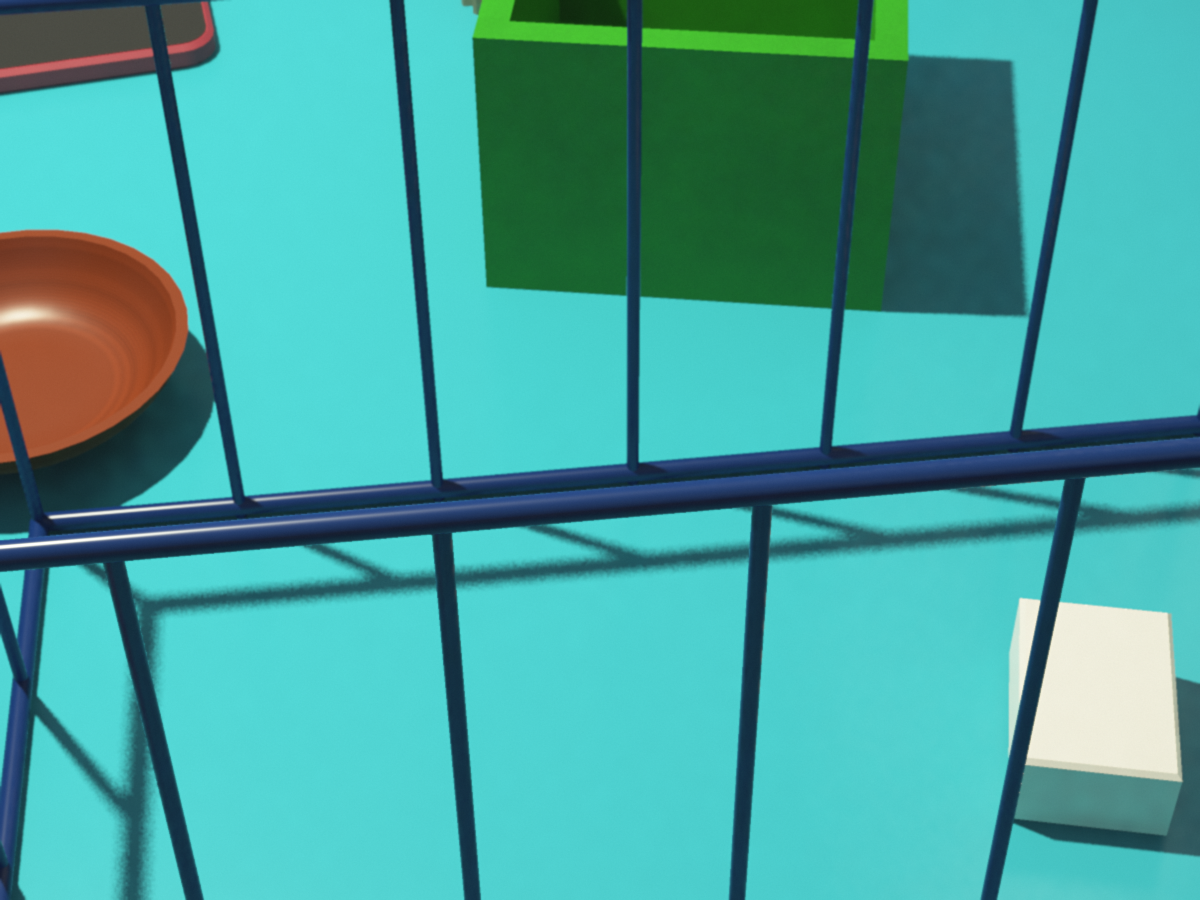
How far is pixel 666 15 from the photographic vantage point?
2.040 feet

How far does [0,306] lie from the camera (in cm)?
55.3

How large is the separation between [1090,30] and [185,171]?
188 mm

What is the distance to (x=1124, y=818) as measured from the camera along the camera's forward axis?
435 millimetres

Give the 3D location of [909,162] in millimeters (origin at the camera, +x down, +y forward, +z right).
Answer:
(-82, 608, 88)

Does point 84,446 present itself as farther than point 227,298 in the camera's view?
No

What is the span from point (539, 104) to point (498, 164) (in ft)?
0.072

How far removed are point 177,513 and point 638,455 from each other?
0.110 metres

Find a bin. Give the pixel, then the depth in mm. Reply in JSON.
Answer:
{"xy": [703, 147], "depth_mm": 530}

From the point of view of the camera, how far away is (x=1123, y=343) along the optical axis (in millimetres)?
550

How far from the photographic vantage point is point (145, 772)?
0.452 m

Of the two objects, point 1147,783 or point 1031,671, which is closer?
point 1031,671

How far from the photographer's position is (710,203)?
54.2 centimetres

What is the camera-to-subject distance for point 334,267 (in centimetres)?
57.5

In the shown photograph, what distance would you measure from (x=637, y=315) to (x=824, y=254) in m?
0.090

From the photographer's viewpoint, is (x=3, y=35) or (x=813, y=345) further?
(x=3, y=35)

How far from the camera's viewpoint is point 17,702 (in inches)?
18.08

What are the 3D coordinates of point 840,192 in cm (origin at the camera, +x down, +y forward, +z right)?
(-6.5, 53.5, 6.0)
